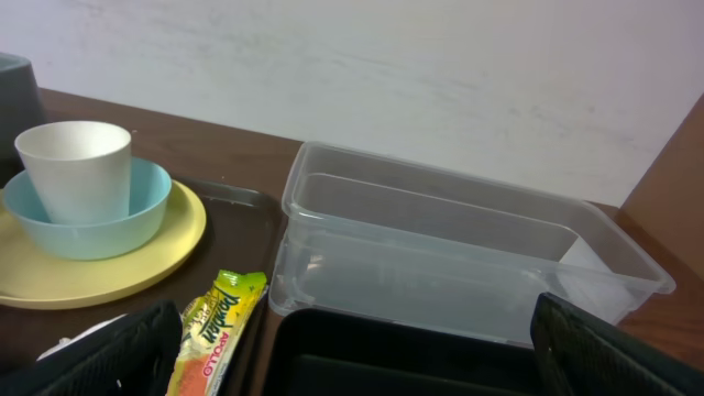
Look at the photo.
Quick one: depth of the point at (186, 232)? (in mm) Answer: Approx. 335 millimeters
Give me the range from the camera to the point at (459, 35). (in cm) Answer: Approx. 52.3 centimeters
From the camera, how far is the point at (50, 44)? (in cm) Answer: Approx. 53.8 centimeters
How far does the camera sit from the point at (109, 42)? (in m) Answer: Approx. 0.535 meters
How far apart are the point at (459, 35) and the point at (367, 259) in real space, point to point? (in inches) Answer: Approx. 16.1 inches
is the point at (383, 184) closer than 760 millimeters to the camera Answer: Yes
